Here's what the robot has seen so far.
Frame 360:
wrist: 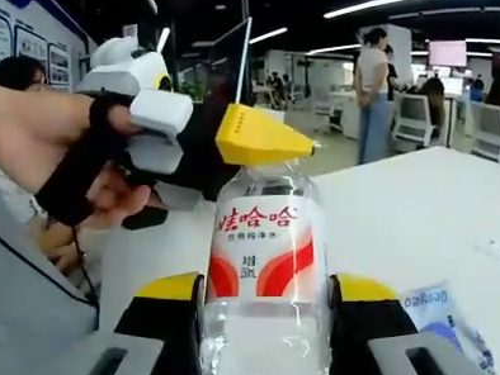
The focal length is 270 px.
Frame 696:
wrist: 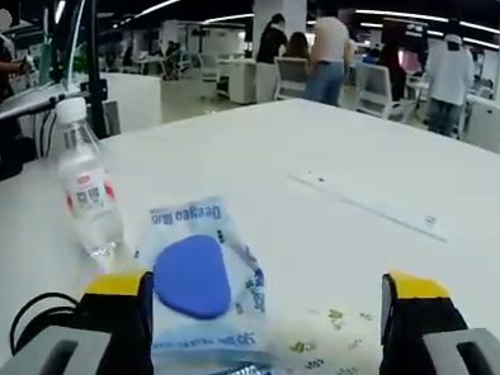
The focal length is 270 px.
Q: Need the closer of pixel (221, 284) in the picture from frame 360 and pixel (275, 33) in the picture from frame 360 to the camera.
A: pixel (221, 284) in the picture from frame 360
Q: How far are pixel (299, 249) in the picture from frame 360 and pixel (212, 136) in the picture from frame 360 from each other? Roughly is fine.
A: 0.08 meters
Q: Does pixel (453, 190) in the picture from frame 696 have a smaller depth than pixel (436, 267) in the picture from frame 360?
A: nope
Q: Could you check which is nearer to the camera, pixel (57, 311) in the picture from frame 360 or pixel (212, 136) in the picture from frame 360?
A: pixel (212, 136) in the picture from frame 360
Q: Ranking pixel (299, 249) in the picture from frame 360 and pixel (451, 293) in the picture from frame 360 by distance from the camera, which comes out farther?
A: pixel (451, 293) in the picture from frame 360
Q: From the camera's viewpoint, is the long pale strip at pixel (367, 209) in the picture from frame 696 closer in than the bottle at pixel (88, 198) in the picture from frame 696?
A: nope
